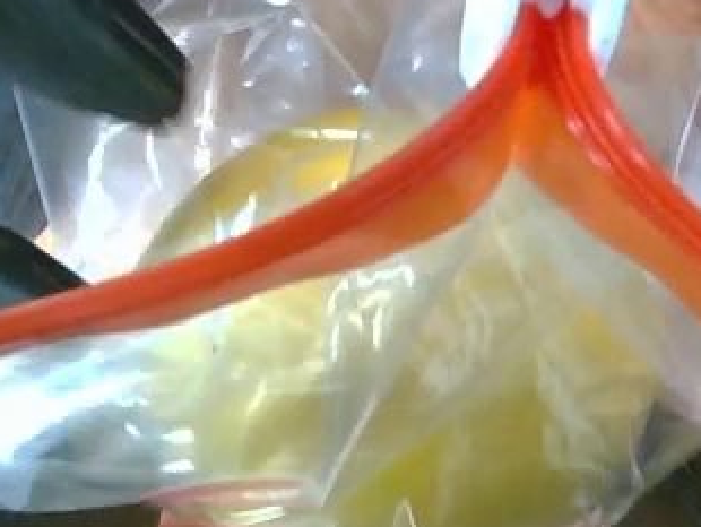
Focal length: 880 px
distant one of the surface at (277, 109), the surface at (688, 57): the surface at (277, 109)
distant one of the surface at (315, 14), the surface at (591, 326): the surface at (315, 14)
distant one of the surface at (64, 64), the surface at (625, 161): the surface at (64, 64)
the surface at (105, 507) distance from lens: 12 centimetres
